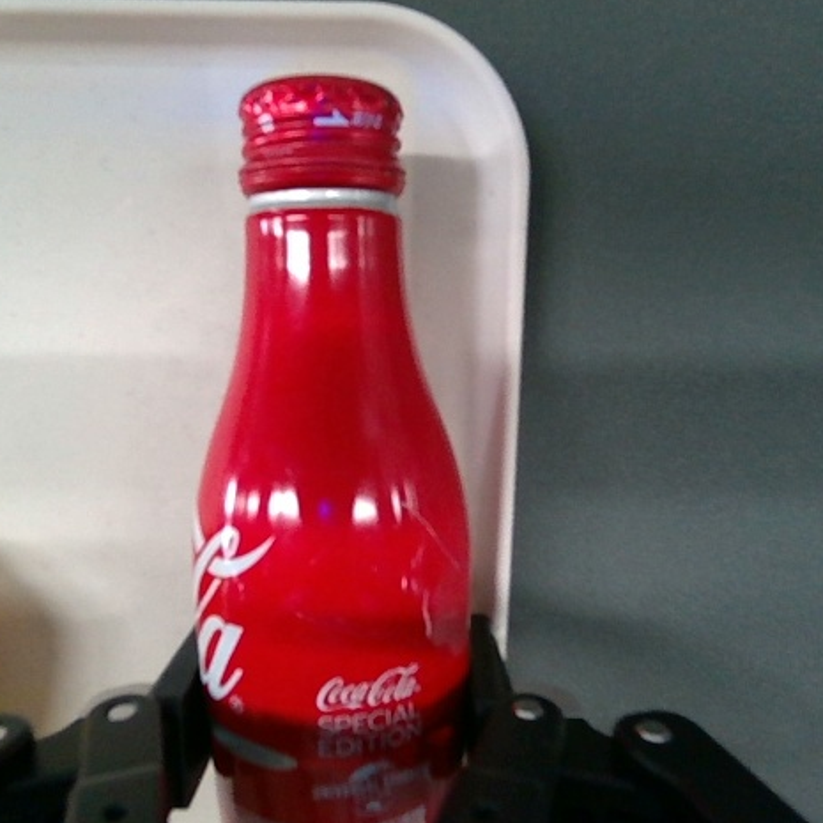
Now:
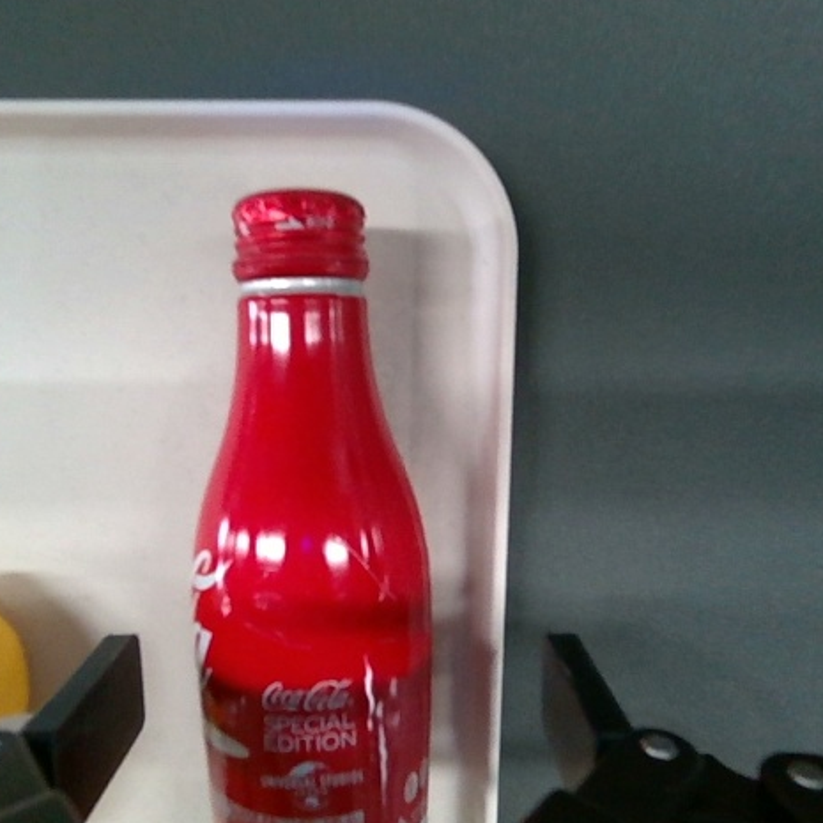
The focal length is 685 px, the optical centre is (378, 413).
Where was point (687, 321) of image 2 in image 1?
[714, 264]
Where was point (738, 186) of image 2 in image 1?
[776, 112]
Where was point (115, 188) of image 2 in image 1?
[72, 103]
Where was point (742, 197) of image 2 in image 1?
[779, 124]
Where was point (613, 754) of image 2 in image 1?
on the gripper
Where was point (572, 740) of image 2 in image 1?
on the gripper
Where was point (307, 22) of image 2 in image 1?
out of view
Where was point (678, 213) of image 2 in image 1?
[708, 141]
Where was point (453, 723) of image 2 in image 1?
hidden
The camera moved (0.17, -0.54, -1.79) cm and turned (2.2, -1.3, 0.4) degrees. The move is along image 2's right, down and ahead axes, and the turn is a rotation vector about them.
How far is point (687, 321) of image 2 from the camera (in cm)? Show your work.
Same point in image 1: (714, 264)
Lens distortion: small
Corrected for the turn = (714, 264) rotated by (-2.2, 1.3, -0.4) degrees = (730, 287)
Shift in x = 730 - 687 = 43 px
Pixels from centre = 730 - 378 = 352 px
Depth = (focal length * move right - pixels from centre * move ahead) / shift = (685 * 0.17 - 352 * (-1.79)) / 43 = (116.45 - (-630.08)) / 43 = 746.53 / 43 = 17.4 cm
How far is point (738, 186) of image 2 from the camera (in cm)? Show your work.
Same point in image 1: (776, 112)
Lens distortion: small
Corrected for the turn = (776, 112) rotated by (-2.2, 1.3, -0.4) degrees = (788, 136)
Shift in x = 788 - 738 = 50 px
Pixels from centre = 788 - 378 = 410 px
Depth = (focal length * move right - pixels from centre * move ahead) / shift = (685 * 0.17 - 410 * (-1.79)) / 50 = (116.45 - (-733.9)) / 50 = 850.35 / 50 = 17.0 cm
